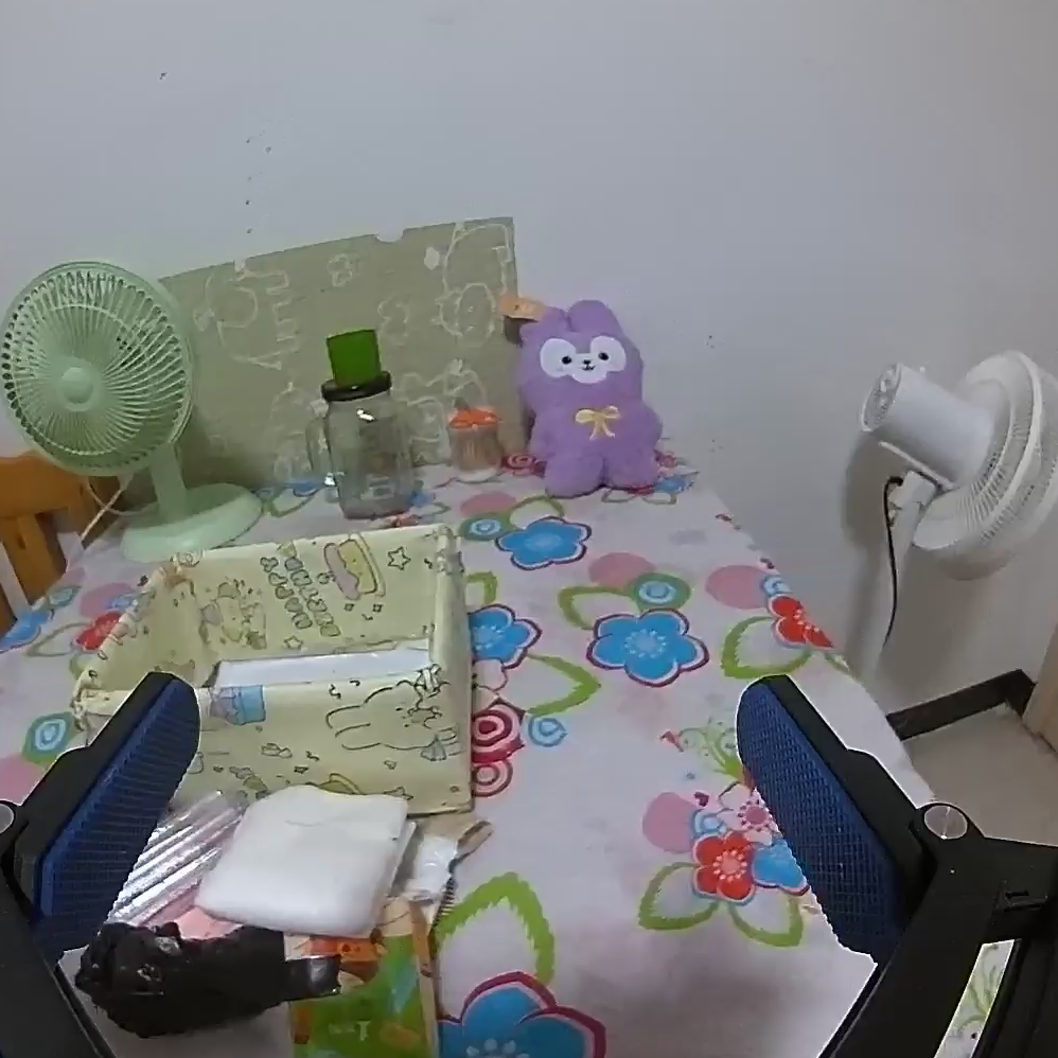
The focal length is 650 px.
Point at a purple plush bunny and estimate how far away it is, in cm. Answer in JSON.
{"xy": [579, 368], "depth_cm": 64.9}
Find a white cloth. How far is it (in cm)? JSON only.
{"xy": [309, 861], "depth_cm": 22.2}
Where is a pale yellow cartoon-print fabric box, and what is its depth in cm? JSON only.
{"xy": [344, 593], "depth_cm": 41.6}
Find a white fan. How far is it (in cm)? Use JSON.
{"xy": [986, 450], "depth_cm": 57.2}
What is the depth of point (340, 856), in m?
0.226
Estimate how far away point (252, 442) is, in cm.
77.9
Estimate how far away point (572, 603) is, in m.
0.474
